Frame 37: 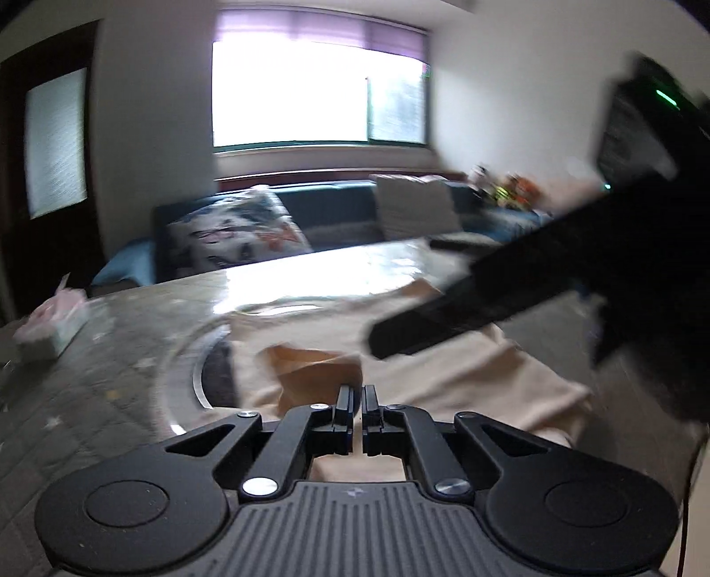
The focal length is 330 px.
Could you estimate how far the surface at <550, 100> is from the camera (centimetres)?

168.4 centimetres

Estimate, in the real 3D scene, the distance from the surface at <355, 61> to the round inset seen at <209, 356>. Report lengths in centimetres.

315.3 centimetres

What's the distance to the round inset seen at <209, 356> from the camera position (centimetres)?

33.6 centimetres

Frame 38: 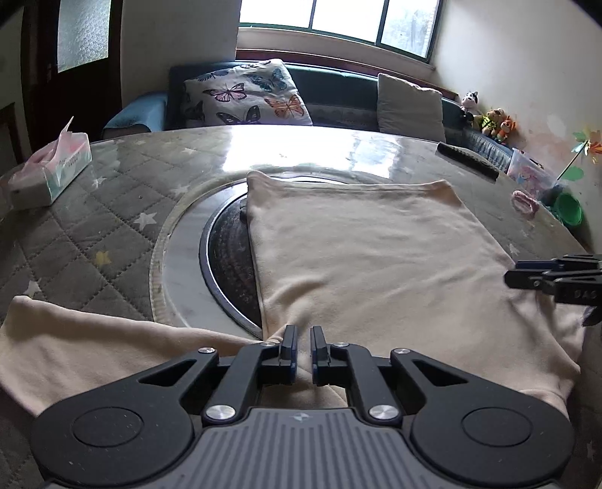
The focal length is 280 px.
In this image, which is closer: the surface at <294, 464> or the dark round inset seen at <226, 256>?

the surface at <294, 464>

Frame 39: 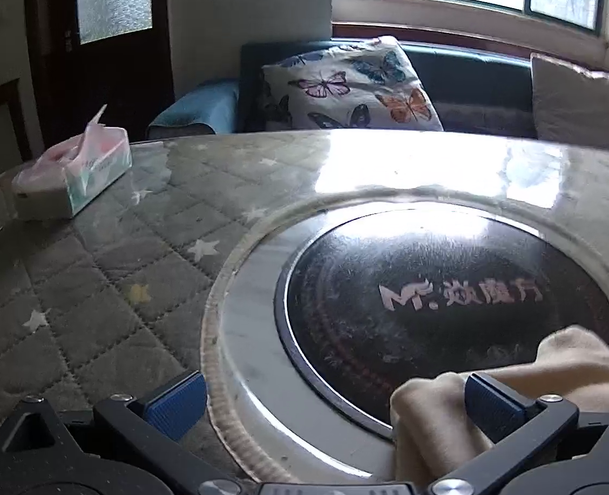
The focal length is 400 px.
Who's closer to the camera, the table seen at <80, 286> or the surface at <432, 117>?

the table seen at <80, 286>

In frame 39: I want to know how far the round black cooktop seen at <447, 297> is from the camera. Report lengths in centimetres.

24.3 centimetres

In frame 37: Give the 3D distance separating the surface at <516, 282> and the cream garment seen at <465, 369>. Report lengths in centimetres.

20.3 centimetres

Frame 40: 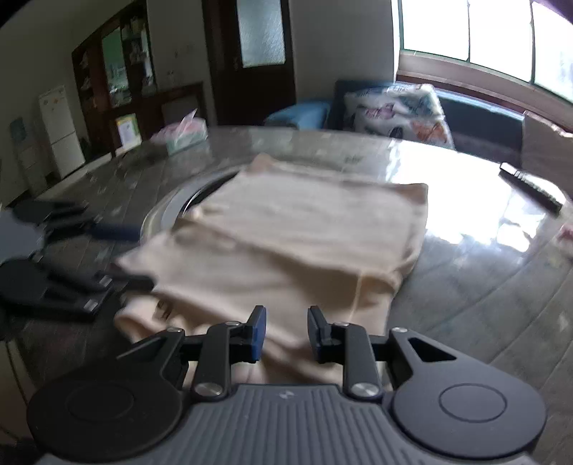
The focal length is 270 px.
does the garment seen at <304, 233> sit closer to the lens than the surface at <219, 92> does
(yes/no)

yes

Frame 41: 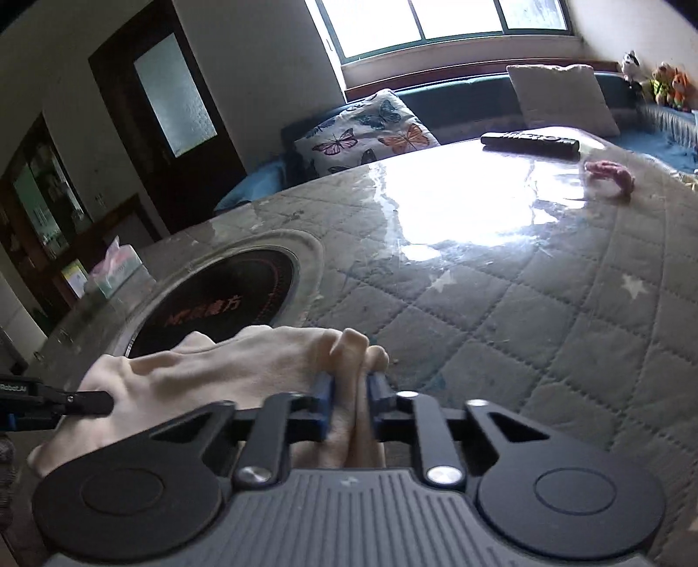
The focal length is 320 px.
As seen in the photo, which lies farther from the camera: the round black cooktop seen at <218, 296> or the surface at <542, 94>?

the surface at <542, 94>

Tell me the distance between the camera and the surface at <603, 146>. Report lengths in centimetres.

33.7 centimetres

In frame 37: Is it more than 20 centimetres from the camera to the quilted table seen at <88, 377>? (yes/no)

yes

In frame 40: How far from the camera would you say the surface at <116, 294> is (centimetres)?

23.1 centimetres

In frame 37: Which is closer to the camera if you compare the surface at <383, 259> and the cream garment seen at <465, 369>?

the cream garment seen at <465, 369>

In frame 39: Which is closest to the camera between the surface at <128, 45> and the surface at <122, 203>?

the surface at <122, 203>

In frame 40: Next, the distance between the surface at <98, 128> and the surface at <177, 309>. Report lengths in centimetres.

491.8 centimetres

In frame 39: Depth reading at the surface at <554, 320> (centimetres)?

21.9 centimetres

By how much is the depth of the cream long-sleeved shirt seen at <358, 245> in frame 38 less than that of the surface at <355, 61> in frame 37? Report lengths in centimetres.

216.4 centimetres

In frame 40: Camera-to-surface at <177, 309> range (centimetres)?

19.9 centimetres

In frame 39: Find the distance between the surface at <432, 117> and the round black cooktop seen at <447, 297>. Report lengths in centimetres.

145.3 centimetres

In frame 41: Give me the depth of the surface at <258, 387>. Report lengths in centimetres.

16.5 centimetres

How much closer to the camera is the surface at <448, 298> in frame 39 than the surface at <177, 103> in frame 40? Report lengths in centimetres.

213.8 centimetres

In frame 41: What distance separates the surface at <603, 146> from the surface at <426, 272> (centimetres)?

40.4 centimetres

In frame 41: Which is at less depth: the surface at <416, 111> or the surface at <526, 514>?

the surface at <526, 514>

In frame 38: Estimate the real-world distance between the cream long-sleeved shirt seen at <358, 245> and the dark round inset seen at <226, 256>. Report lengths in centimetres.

11.7 centimetres

